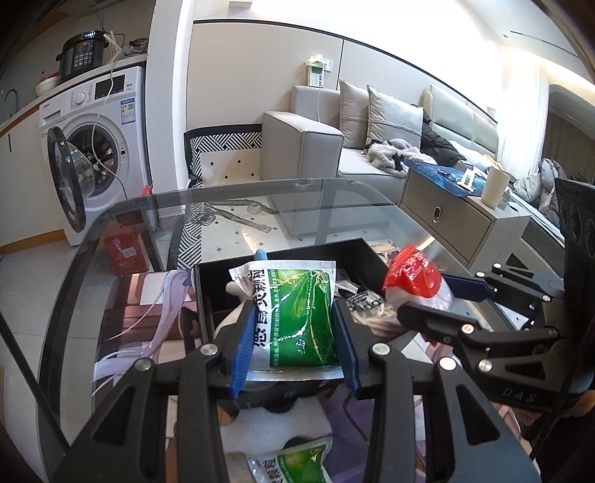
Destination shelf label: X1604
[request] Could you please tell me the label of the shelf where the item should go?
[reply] The item should go to the shelf labelled X1604.
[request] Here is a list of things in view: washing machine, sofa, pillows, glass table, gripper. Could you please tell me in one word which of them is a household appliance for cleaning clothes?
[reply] Washer
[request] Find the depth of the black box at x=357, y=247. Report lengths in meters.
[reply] about 0.247 m
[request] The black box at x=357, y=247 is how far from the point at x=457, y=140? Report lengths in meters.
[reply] about 2.382 m
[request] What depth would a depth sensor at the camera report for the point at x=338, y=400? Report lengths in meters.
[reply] about 0.170 m
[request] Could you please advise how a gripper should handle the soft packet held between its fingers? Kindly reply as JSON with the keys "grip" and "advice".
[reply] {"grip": "gentle", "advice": "Hold the packet by its sides with light pressure so that it does not burst, and lower it slowly before releasing."}
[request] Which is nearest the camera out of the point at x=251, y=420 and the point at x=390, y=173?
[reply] the point at x=251, y=420
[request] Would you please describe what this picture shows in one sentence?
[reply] A black gripper with blue pads holds a green and white packet over a black box at a glass table, in a home with a washing machine and a light-coloured sofa in the background.
